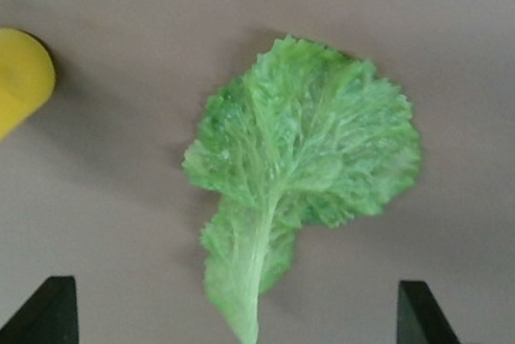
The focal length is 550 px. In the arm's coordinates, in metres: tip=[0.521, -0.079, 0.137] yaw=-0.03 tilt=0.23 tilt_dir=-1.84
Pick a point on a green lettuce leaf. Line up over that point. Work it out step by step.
Green lettuce leaf: pixel (307, 140)
Where the gripper would land: (267, 130)
Error right in the picture ≈ 0.020 m
Error up in the picture ≈ -0.006 m
Picture right, in the arm's axes = (cos(yaw), sin(yaw)) = (cos(-0.03), sin(-0.03)) = (1.000, -0.030)
Picture up, in the arm's axes = (-sin(yaw), cos(yaw)) = (0.030, 1.000)
Move = error right × picture right + error up × picture up = 0.020 × (1.000, -0.030) + (-0.006) × (0.030, 1.000) = (0.020, -0.007) m
Goal = tip + move = (0.521, -0.079) + (0.020, -0.007) = (0.541, -0.086) m
Length of the move = √(0.020² + (-0.007)²) = 0.021 m
Lined up to begin with (within 0.02 m)? 0.021 ≥ 0.02, so no
